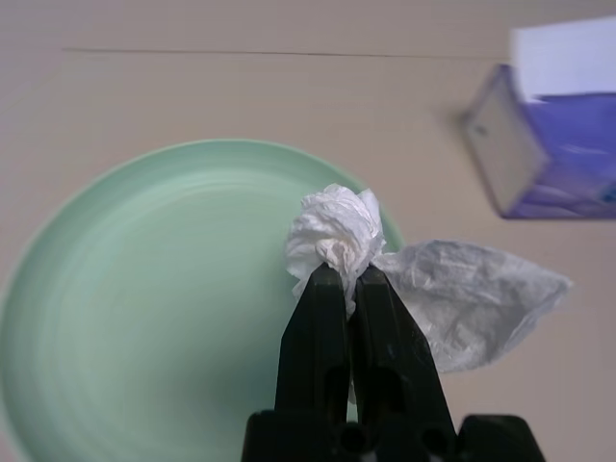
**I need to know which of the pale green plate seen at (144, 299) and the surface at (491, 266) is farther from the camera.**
pale green plate seen at (144, 299)

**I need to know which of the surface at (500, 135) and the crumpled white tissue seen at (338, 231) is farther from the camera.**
surface at (500, 135)

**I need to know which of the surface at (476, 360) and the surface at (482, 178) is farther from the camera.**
surface at (482, 178)

